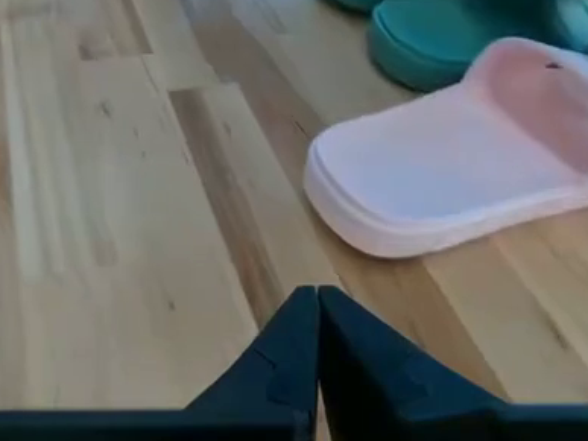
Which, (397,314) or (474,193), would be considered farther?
(474,193)

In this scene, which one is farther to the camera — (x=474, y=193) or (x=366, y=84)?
(x=366, y=84)

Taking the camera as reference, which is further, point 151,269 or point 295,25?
point 295,25

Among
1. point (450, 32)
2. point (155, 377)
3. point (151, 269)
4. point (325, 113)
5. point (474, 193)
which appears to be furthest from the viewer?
point (450, 32)

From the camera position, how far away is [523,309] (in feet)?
0.749

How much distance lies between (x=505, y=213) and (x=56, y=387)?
21.4 cm

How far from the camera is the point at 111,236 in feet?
0.717

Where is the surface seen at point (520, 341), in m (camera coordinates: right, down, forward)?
(0.098, 0.053, 0.217)

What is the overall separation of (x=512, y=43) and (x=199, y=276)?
0.229 meters

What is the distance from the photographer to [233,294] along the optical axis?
210 mm

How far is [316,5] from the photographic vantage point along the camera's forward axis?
15.02 inches

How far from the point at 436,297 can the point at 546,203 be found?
8.6 centimetres

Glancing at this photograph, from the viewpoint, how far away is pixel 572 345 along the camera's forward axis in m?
0.219

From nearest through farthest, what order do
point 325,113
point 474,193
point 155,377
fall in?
point 155,377 → point 474,193 → point 325,113

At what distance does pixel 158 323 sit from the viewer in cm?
19.6

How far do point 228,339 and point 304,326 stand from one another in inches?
4.80

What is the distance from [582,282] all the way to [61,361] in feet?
0.781

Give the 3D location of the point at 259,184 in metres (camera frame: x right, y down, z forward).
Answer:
(-0.018, -0.018, 0.252)

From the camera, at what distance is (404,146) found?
266 millimetres

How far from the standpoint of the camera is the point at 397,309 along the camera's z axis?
0.218 metres

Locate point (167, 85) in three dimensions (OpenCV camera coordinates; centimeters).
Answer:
(-7.6, -8.1, 29.3)

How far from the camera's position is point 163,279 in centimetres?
20.9

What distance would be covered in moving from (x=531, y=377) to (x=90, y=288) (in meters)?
0.187
